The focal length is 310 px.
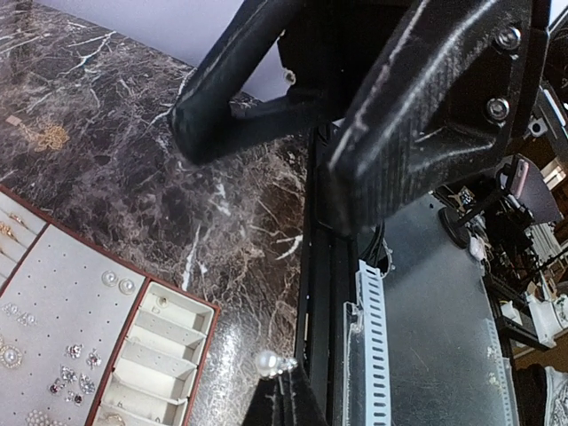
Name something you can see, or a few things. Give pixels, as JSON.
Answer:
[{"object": "gold chain", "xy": [44, 135]}, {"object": "pearl stud", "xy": [267, 362]}]

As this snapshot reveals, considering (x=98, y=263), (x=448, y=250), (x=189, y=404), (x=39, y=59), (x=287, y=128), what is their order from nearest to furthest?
(x=287, y=128), (x=189, y=404), (x=98, y=263), (x=39, y=59), (x=448, y=250)

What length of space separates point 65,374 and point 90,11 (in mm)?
658

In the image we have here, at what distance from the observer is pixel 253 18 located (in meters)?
0.072

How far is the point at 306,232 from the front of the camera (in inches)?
14.52

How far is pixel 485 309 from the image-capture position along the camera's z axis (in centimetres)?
51.3

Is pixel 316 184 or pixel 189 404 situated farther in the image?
pixel 316 184

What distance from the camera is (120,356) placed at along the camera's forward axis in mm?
167

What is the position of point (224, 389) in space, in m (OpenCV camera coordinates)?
(-0.041, 0.137, 0.210)

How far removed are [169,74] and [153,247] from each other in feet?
1.017

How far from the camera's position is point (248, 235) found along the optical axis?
1.047 feet

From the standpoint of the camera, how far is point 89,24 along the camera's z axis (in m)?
0.405

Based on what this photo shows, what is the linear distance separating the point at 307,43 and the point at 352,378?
292 millimetres

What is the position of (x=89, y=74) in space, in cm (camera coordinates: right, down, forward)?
(-25.7, -19.1, 33.3)

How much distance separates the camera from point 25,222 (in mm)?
177

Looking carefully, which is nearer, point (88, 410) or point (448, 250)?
point (88, 410)

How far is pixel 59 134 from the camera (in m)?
0.257

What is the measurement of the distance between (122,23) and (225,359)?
2.066ft
